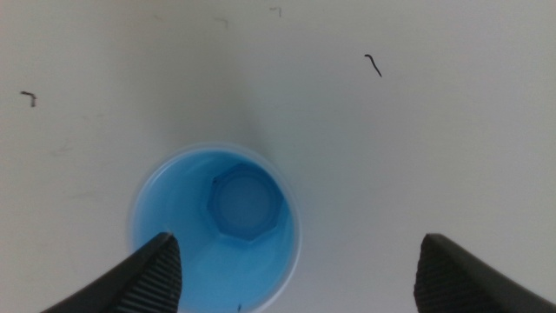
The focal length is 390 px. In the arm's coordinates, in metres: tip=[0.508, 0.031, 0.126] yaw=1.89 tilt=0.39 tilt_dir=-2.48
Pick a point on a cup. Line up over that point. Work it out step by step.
Cup: pixel (217, 223)
Spot straight below the gripper: (317, 210)
Gap right in the image ~ -0.061 m
Gap up in the image ~ -0.009 m
Image right, in the arm's axes = (cos(yaw), sin(yaw)) = (cos(1.89), sin(1.89)) = (-0.314, 0.949)
Image up, in the arm's axes = (-sin(yaw), cos(yaw)) = (-0.949, -0.314)
Move = gap right * image right + gap up * image up = -0.061 * (-0.314, 0.949) + (-0.009) * (-0.949, -0.314) = (0.028, -0.055) m
New position = tip + move = (0.508, 0.031) + (0.028, -0.055) = (0.536, -0.024) m
Length of the move = sqrt(0.028**2 + (-0.055)**2) = 0.062 m
Already lined up (within 0.02 m)? 0.062 >= 0.02, so no
